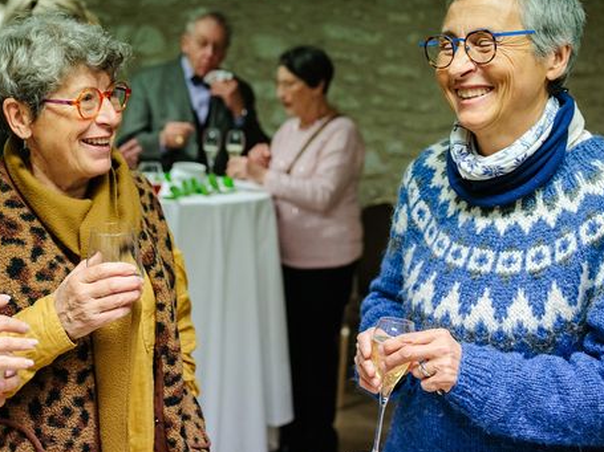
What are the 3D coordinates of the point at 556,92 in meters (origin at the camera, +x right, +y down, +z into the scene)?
(0.46, -0.24, 1.69)

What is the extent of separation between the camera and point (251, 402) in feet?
12.2

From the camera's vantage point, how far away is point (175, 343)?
1917 mm

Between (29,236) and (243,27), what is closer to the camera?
(29,236)

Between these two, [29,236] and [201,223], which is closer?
[29,236]

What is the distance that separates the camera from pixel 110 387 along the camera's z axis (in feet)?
5.73

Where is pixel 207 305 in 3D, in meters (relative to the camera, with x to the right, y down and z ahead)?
(-0.36, 0.31, 3.57)

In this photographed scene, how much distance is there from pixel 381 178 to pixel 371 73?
697mm

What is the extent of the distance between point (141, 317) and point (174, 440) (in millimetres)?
274

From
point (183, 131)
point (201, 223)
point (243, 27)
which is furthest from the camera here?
point (243, 27)

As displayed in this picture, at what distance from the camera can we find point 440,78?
171cm

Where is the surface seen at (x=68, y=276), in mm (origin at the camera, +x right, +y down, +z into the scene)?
(-410, 89, 1608)

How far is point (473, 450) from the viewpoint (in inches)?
65.3

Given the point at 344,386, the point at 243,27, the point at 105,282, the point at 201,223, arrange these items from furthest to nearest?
the point at 243,27
the point at 344,386
the point at 201,223
the point at 105,282

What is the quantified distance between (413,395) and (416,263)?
26 centimetres

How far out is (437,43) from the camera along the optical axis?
68.3 inches

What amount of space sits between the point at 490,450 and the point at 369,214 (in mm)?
3981

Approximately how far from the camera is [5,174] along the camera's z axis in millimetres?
1812

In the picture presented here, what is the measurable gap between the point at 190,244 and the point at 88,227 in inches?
69.4

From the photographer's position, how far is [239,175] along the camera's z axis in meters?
4.16

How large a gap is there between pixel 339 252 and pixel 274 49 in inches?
103

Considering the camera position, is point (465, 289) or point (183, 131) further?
point (183, 131)

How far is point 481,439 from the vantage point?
165 centimetres
